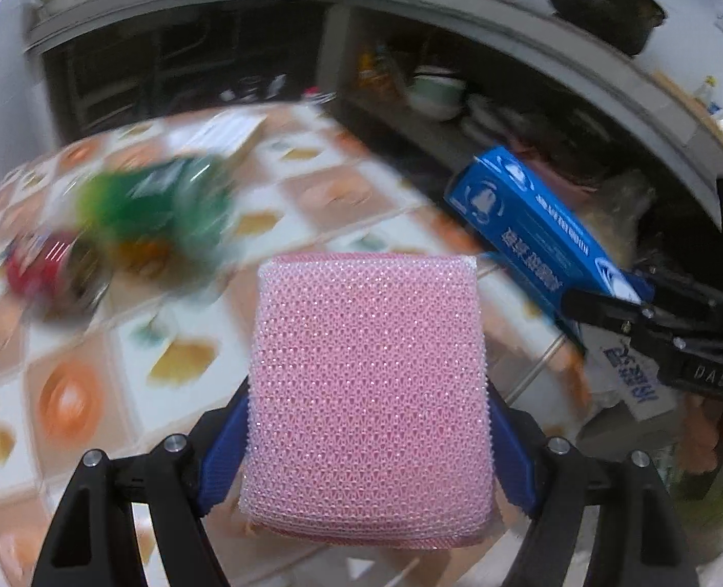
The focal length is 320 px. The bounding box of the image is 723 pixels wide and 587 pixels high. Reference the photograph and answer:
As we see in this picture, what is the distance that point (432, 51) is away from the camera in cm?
88.5

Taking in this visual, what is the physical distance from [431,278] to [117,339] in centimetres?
21.8

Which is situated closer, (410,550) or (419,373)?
(419,373)

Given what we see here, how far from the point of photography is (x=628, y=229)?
0.501 m

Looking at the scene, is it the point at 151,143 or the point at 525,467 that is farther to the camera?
the point at 151,143

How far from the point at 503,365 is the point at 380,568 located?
6.76 inches

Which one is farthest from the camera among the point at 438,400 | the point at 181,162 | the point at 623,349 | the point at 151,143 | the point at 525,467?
the point at 151,143

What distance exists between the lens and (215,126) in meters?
0.313

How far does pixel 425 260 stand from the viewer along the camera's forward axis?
0.106m

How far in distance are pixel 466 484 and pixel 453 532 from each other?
17 mm

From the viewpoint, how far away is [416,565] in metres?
0.132

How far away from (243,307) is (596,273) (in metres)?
0.225

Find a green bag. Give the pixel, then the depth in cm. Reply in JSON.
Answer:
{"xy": [158, 203], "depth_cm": 15.9}

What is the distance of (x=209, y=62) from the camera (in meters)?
0.927

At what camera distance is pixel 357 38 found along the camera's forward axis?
75.6cm

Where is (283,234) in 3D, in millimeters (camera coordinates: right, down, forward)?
(-68, -52, 269)

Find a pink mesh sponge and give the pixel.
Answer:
[368,392]

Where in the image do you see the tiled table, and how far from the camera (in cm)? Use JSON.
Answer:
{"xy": [311, 187], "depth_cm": 31.7}

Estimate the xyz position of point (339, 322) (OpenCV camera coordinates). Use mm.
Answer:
(-7, 9, 96)

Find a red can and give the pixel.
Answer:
(45, 264)

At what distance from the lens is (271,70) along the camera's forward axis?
112.6cm
